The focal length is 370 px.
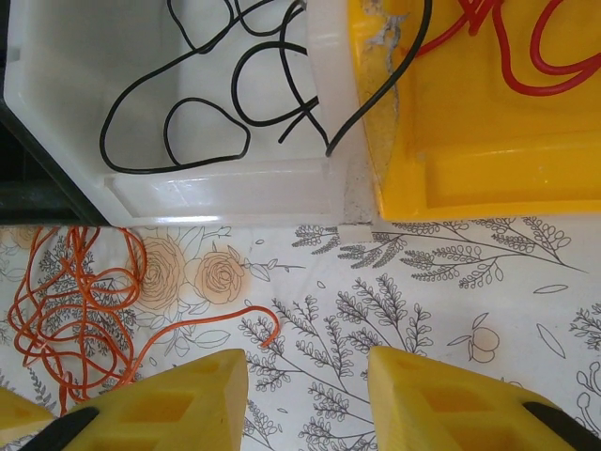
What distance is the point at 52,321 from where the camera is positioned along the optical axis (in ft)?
0.724

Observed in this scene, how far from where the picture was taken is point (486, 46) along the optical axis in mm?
142

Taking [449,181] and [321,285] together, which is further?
[321,285]

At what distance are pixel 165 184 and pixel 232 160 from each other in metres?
0.046

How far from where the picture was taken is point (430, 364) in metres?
0.079

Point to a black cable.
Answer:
(170,169)

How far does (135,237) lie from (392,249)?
138mm

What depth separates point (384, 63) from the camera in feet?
0.280

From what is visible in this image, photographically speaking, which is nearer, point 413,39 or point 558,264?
point 413,39

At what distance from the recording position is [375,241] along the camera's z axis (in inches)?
6.19

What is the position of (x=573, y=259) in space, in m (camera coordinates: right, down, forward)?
(0.098, 0.013, 0.132)

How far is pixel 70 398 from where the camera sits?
0.691 feet

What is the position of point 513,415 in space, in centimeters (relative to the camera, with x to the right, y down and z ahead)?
(3.4, 3.1, 5.9)

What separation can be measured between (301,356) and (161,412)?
0.100 m

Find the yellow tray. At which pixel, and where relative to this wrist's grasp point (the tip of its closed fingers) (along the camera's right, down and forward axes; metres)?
(488, 160), offset (0.052, -0.054, 0.010)

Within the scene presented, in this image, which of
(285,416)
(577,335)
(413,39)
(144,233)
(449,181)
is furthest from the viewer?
(144,233)

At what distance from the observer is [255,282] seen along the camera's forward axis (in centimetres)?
17.5

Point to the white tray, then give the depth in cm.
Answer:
(76, 56), 14.0 cm

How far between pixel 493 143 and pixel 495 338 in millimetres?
78

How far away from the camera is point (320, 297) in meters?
0.164

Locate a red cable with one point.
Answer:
(507, 61)
